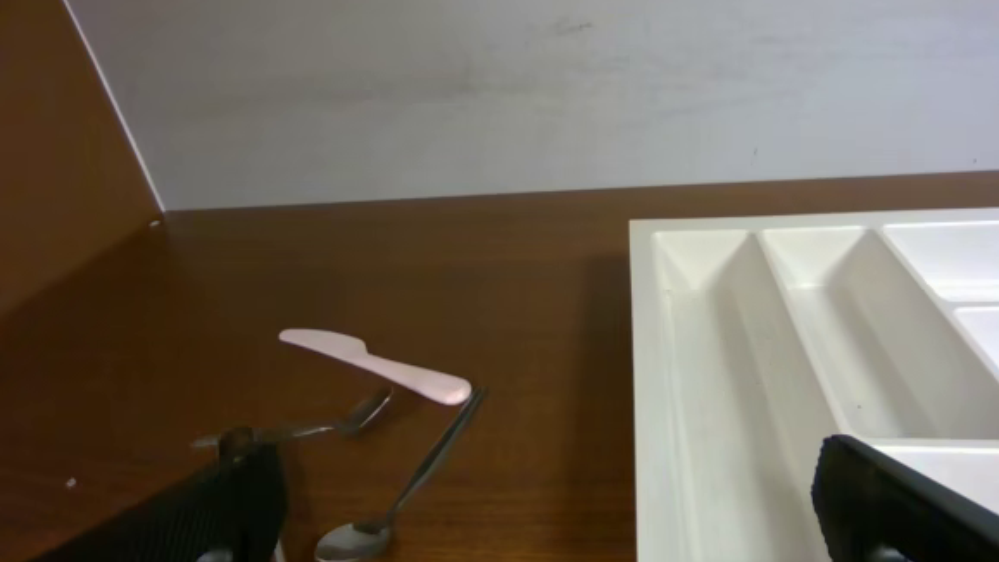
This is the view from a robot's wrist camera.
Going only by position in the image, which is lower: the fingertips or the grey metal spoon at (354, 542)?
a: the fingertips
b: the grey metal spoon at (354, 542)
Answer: b
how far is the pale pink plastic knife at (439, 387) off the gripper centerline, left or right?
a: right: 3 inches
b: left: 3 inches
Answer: b
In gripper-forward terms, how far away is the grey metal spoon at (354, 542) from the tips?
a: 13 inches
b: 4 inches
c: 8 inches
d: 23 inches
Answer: b
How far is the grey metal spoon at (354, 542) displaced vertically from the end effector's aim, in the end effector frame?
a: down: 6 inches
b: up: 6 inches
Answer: a
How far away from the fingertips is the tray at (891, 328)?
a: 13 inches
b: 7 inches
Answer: a
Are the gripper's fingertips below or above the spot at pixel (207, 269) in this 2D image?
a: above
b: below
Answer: b
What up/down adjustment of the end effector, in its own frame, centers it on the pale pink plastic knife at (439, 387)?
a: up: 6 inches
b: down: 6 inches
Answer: b
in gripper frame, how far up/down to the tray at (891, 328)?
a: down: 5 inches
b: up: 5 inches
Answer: a
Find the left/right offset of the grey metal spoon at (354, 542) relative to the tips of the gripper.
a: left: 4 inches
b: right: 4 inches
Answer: a
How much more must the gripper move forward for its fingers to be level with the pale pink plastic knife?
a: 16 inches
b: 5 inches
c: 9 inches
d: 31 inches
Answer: c
